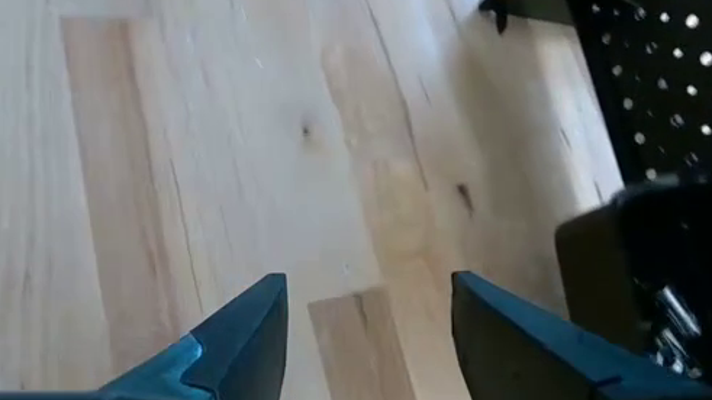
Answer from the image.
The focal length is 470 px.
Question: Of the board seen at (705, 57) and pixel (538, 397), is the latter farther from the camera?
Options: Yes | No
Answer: No

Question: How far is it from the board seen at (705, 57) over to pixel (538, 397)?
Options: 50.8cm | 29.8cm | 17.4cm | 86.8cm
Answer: 29.8cm

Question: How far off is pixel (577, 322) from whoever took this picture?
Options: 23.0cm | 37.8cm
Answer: 23.0cm

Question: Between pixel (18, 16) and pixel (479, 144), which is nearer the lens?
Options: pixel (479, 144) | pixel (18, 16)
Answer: pixel (18, 16)

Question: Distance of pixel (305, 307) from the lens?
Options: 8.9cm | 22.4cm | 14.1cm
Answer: 22.4cm

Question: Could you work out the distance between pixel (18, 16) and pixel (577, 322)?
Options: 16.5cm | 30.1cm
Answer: 30.1cm

